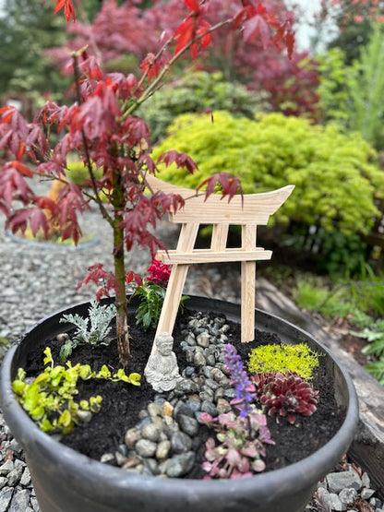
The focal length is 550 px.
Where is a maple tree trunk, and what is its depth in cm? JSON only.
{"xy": [120, 275], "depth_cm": 75.4}
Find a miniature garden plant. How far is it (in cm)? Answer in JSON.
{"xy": [237, 429], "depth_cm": 68.2}
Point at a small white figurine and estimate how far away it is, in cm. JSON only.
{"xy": [162, 364], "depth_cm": 76.0}
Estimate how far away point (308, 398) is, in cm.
74.7
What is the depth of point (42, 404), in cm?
67.0
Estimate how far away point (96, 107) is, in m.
0.590
